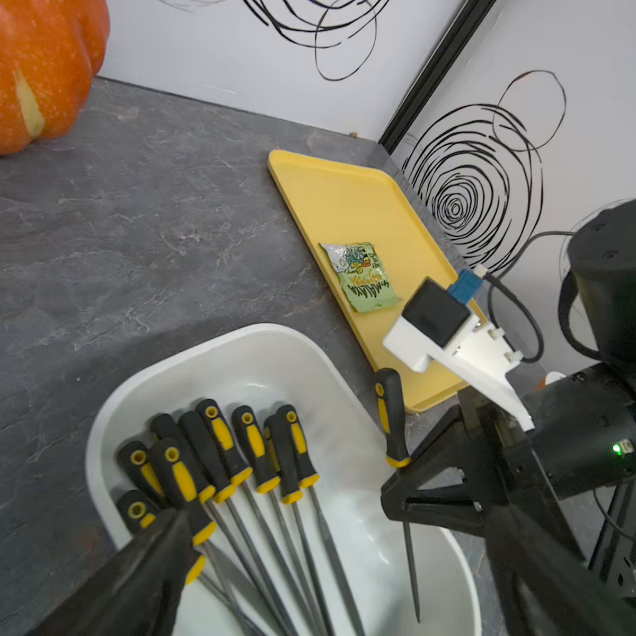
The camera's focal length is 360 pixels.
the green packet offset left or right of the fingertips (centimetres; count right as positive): 2.1
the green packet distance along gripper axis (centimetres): 38.3
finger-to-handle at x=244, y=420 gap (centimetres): 18.4
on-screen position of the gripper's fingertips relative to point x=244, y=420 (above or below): below
